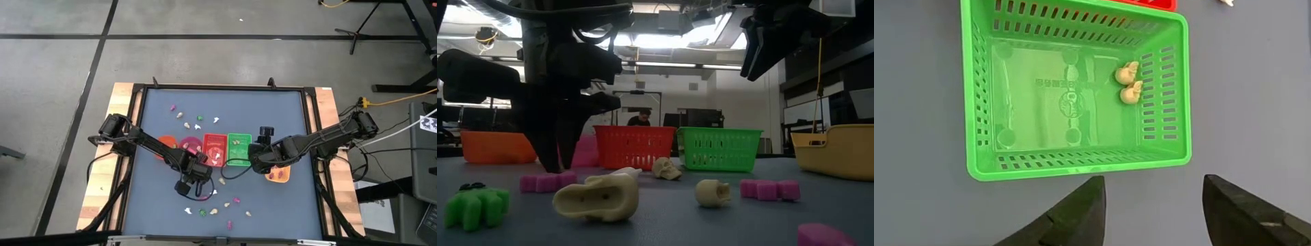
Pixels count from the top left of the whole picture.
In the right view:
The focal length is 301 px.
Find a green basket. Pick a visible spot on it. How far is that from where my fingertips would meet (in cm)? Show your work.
Where the fingertips would meet: pixel (1153, 194), depth ≈ 10.9 cm
Green basket: pixel (1073, 88), depth ≈ 24.4 cm
Forward = object depth - fingertip depth = 24.4 - 10.9 = 13.5 cm
Right of the fingertips ≈ -5.2 cm
Down from the fingertips ≈ -6.3 cm
Straight-line distance = sqrt(forward^2 + right^2 + down^2) = sqrt(13.5^2 + (-5.2)^2 + (-6.3)^2) = 15.8 cm
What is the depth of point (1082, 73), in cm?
24.7
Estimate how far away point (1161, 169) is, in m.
0.282
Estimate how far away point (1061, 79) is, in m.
0.240
